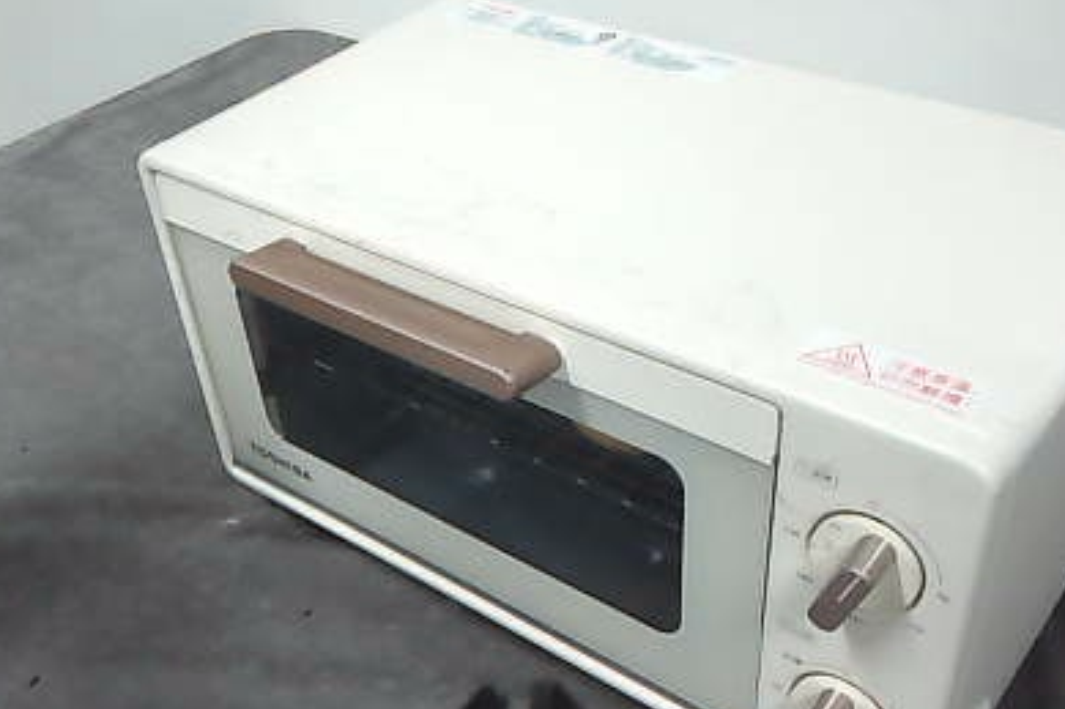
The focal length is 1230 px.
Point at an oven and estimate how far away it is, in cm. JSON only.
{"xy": [713, 349], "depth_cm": 37.9}
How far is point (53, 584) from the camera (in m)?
0.603
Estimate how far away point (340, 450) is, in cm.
58.1
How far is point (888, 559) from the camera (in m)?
0.364
